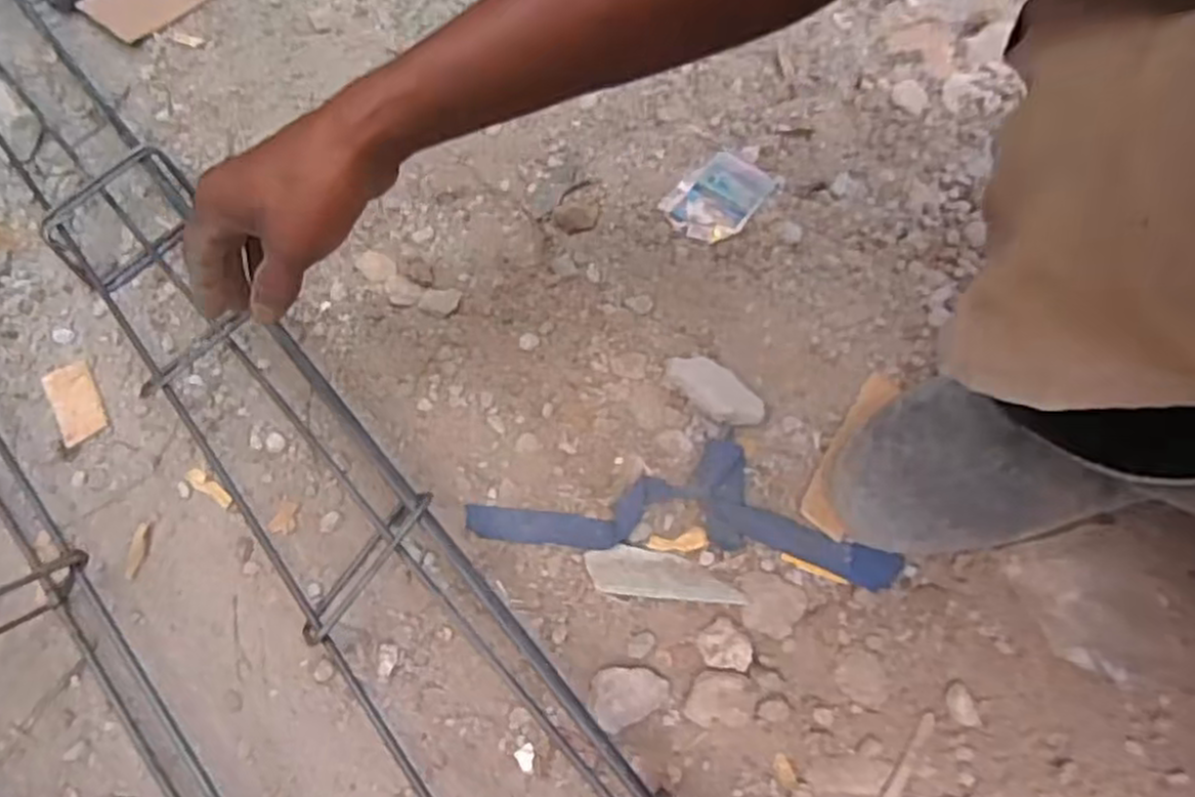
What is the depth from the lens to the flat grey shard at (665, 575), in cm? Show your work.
Edge pixels: (590, 582), (744, 595)
Real size across the line of sight ≈ 10.4 cm
Size in the image = √((744 - 590)² + (595 - 582)²) = 155 px
Focal length ≈ 780 px
Depth = focal length × real size / size in the image = 780 × 10.4 / 155 = 52.3 cm
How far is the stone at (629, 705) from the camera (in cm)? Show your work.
Edge pixels: (589, 699), (670, 699)
Real size across the line of sight ≈ 5.2 cm
Size in the image = 670 - 589 = 81 px
Depth = focal length × real size / size in the image = 780 × 5.2 / 81 = 50.1 cm
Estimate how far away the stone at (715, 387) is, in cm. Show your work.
Edge pixels: (678, 357), (754, 427)
Real size across the line of sight ≈ 7.5 cm
Size in the image = √((754 - 678)² + (427 - 357)²) = 103 px
Depth = focal length × real size / size in the image = 780 × 7.5 / 103 = 56.8 cm
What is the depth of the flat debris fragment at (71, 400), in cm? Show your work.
Edge pixels: (62, 365), (88, 441)
Real size across the line of sight ≈ 6.3 cm
Size in the image = √((88 - 62)² + (441 - 365)²) = 80 px
Depth = focal length × real size / size in the image = 780 × 6.3 / 80 = 61.4 cm
